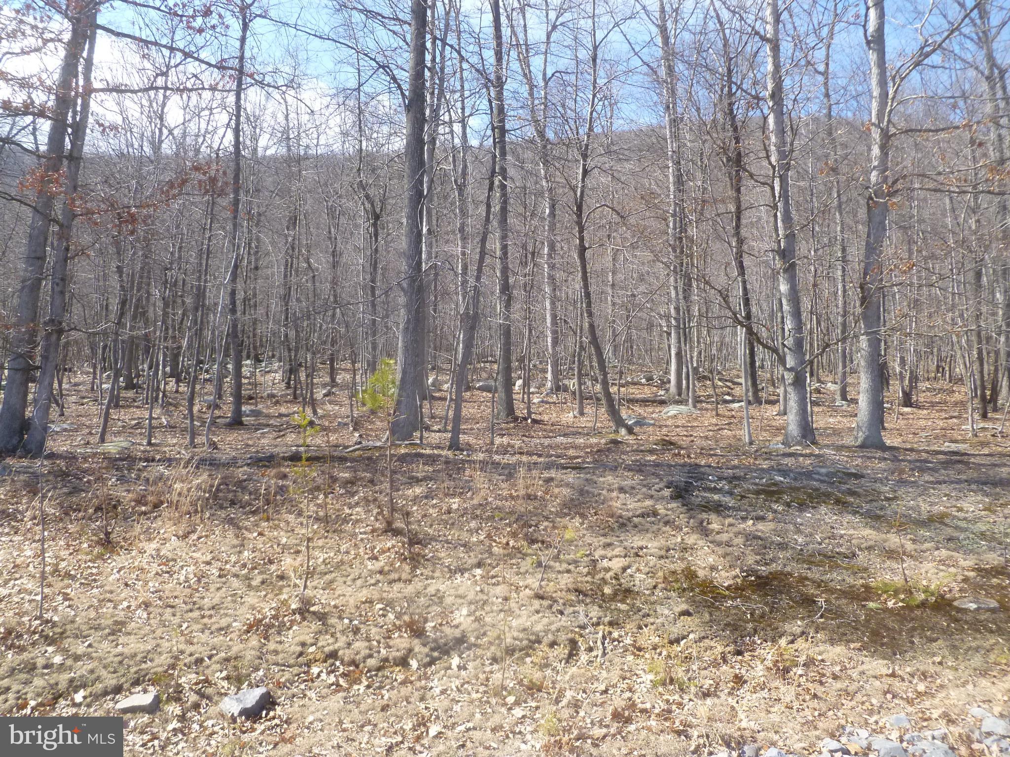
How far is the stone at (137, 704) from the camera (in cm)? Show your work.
Opposite edges: (115, 705), (159, 704)
Physical size ~ 28.7 cm
Size in pixels = sqrt((159 - 115)**2 + (705 - 704)**2) = 44 px
Focal length ~ 820 px
Depth = focal length * physical size / size in pixels = 820 * 28.7 / 44 = 534.9 cm
